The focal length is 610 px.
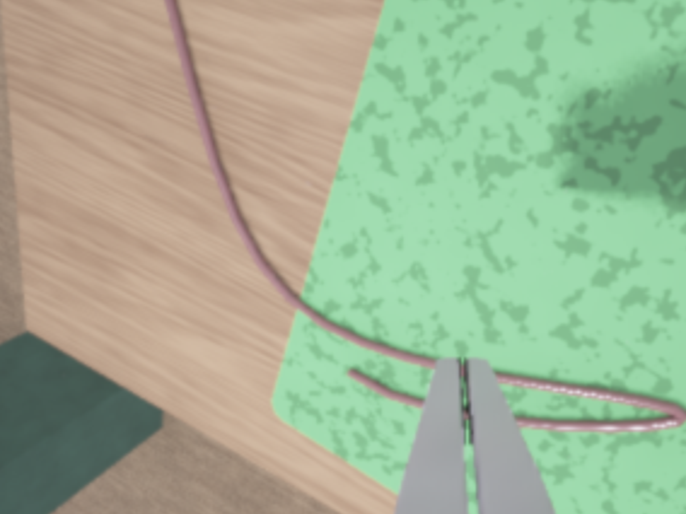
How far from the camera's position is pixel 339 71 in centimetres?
27.1

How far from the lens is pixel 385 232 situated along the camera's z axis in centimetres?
28.8

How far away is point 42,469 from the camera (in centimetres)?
147.3

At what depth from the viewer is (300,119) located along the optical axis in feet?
0.953

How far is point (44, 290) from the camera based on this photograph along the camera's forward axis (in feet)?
1.462

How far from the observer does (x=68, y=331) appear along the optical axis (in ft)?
1.474

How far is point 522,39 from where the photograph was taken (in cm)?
22.6
